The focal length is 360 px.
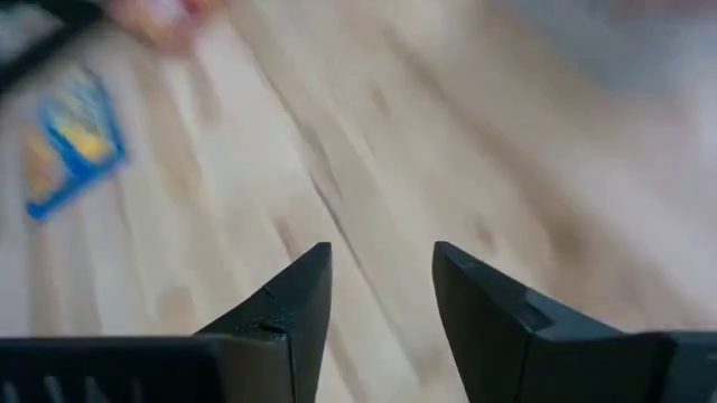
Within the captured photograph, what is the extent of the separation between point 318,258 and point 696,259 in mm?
223

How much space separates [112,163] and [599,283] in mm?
438

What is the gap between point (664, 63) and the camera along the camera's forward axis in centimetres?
24.1

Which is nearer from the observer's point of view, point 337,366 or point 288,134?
point 337,366

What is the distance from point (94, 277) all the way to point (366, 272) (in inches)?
10.23

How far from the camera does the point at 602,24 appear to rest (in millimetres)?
264

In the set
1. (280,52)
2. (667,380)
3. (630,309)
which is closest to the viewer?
(667,380)

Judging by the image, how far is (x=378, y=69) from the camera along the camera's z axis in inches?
12.53

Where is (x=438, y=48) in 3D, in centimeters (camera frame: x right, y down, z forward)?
(6.9, -12.8, 30.7)

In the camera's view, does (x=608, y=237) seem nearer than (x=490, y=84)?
Yes

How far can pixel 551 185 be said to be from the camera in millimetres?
237

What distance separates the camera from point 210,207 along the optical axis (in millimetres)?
320

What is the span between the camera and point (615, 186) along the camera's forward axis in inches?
8.84

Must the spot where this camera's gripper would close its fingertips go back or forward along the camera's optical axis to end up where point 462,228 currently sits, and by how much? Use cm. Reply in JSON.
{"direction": "forward", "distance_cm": 13.5}

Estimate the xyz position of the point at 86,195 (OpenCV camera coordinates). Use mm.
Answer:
(-281, -6, 379)

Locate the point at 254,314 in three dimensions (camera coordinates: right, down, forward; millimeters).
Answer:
(-18, 20, 64)

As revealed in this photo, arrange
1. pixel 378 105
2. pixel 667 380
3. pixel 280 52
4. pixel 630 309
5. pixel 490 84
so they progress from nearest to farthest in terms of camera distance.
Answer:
pixel 667 380 < pixel 630 309 < pixel 490 84 < pixel 378 105 < pixel 280 52

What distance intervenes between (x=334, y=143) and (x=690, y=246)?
0.785 feet

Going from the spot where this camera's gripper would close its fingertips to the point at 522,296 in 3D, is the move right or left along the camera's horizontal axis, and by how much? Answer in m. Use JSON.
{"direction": "right", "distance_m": 0.022}

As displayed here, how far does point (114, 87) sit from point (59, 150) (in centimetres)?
9.9

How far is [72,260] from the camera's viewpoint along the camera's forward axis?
0.350 metres

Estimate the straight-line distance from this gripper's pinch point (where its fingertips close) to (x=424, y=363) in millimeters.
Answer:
141

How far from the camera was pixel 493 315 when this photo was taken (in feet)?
0.233

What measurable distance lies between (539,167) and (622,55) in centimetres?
9.9

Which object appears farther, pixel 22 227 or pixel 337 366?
pixel 22 227

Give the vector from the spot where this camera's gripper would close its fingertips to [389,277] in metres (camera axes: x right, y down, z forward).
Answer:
(0.011, 0.033, 0.139)

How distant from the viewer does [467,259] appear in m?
0.093
